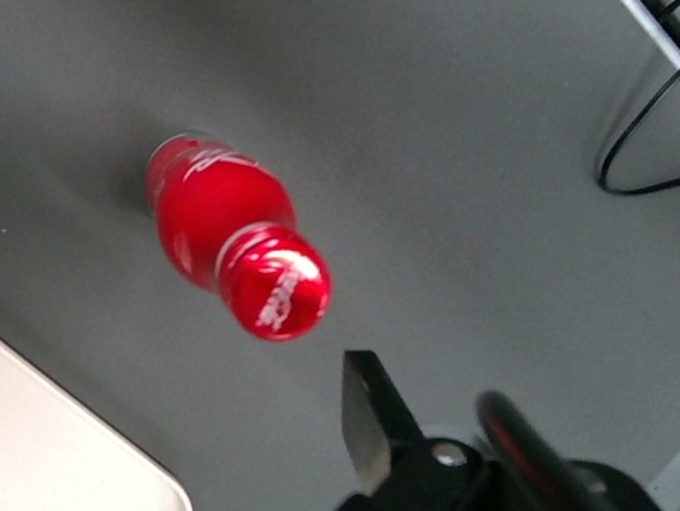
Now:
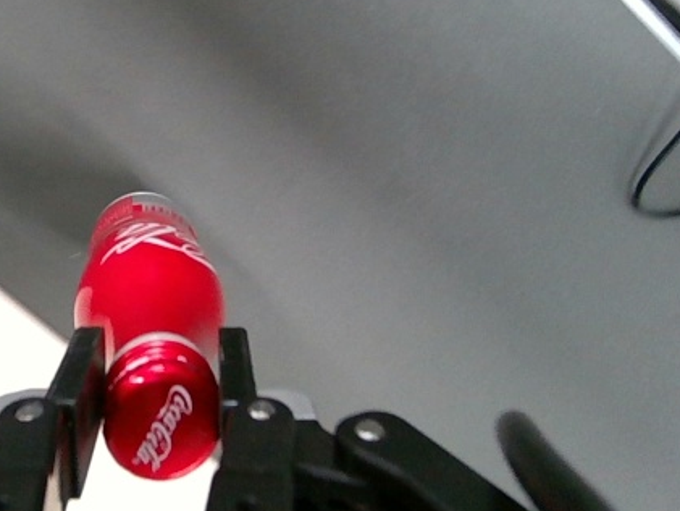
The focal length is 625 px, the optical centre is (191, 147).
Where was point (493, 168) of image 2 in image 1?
[463, 140]
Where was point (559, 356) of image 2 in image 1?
[526, 340]
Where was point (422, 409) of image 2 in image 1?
hidden
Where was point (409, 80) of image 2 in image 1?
[379, 42]
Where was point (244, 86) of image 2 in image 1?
[203, 43]
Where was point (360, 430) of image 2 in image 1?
on the gripper
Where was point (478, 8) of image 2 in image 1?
out of view
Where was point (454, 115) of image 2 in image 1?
[425, 82]
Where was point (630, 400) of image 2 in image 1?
[594, 384]
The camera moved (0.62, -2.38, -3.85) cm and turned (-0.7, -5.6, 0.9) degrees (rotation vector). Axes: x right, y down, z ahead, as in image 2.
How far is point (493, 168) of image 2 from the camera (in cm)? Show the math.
In image 1: (463, 140)
Lens distortion: small
With the camera's turn undone = (463, 140) rotated by (0.7, 5.6, -0.9) degrees = (539, 127)
Disparity in x = 539 - 493 = 46 px
Pixels from centre = 539 - 191 = 348 px
Depth = (focal length * move right - pixels from centre * move ahead) / disparity = (625 * 0.62 - 348 * (-3.85)) / 46 = (387.5 - (-1339.8)) / 46 = 1727.3 / 46 = 37.5 cm
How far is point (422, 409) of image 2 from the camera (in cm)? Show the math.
In image 1: hidden, so can't triangulate
Depth: about 39.7 cm
